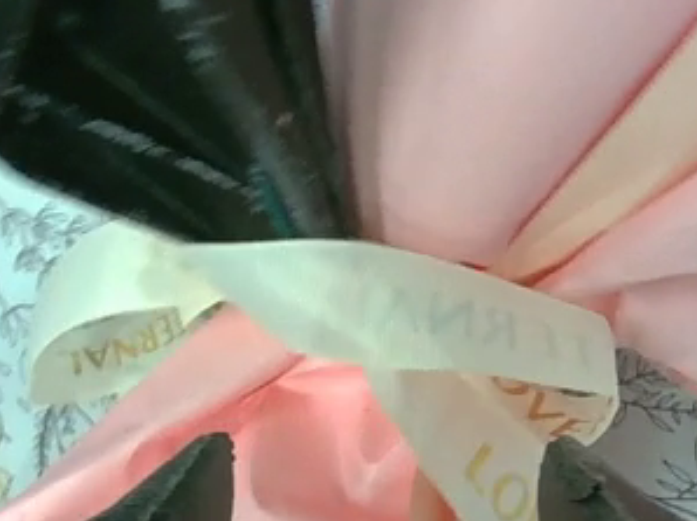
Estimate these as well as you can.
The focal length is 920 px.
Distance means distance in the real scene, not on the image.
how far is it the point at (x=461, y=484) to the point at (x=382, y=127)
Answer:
2.9 in.
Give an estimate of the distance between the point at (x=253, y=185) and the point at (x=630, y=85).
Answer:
2.8 in.
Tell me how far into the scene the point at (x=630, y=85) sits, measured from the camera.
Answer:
6.5 in.
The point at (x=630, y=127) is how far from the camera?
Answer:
6.7 in.
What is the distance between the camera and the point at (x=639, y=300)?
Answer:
7.4 in.
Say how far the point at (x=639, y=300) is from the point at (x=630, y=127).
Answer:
1.5 in.
